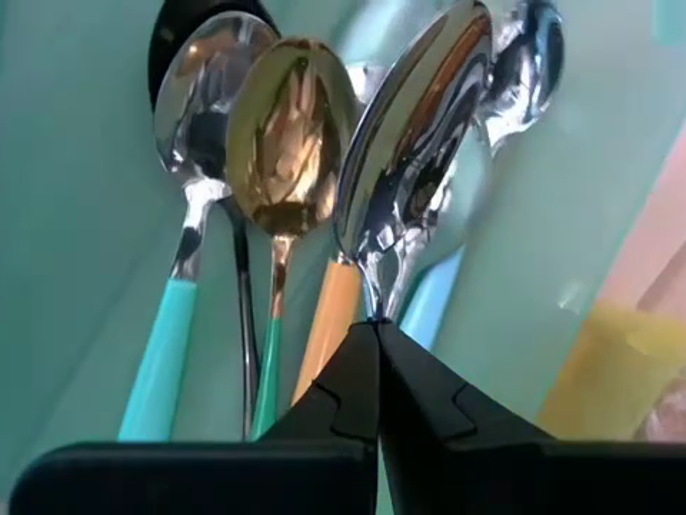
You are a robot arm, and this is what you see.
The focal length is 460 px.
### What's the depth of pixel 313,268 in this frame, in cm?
I'd say 16.8 cm.

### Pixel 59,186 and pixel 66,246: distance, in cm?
Close to 2.1 cm.

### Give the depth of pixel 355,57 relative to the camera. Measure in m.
It's 0.153 m away.

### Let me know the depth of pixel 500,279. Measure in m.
About 0.191 m from the camera.

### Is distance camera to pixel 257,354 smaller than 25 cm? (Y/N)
Y

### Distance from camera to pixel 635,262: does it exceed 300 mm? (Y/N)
N

